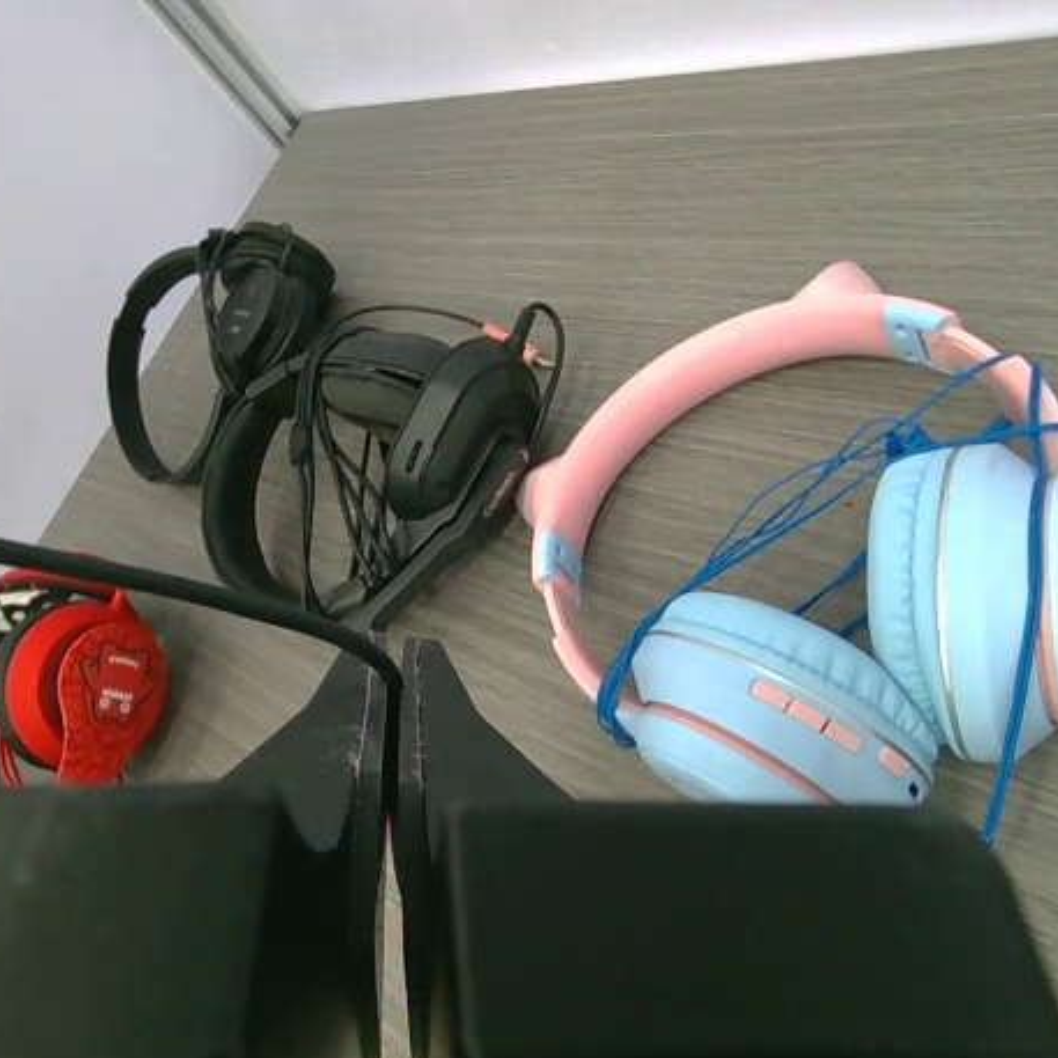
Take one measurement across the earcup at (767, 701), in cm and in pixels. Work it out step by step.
Physical size ≈ 7.9 cm
Opposite edges: (635, 684), (926, 723)
Size in the image = √((926 − 635)² + (723 − 684)²) = 294 px
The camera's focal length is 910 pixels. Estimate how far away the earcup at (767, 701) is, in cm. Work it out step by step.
Depth = focal length × physical size / size in the image = 910 × 7.9 / 294 = 24.5 cm
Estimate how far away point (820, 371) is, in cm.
36.1
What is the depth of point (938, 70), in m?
0.394
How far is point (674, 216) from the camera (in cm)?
44.4
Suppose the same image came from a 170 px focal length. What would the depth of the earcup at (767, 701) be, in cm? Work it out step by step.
Depth = focal length × physical size / size in the image = 170 × 7.9 / 294 = 4.6 cm
